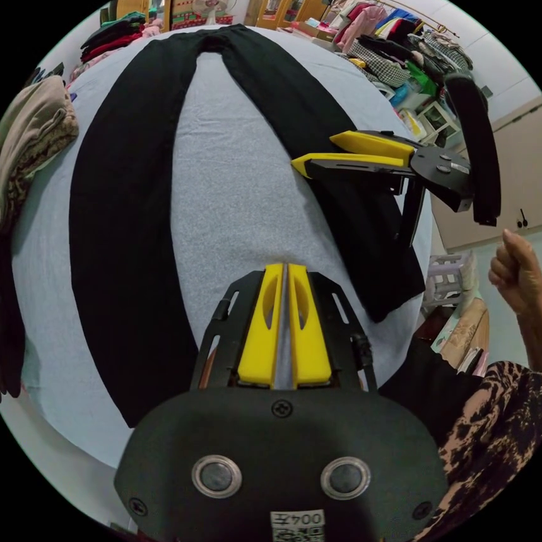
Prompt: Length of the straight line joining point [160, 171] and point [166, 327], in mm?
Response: About 110 millimeters

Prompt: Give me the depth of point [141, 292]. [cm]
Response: About 10.2 centimeters

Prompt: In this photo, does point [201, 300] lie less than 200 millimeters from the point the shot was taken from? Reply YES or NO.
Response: YES

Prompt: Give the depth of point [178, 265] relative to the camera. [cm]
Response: About 11.4 centimeters

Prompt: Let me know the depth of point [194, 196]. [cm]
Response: About 11.1 centimeters

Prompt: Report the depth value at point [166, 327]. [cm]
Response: About 10.9 centimeters

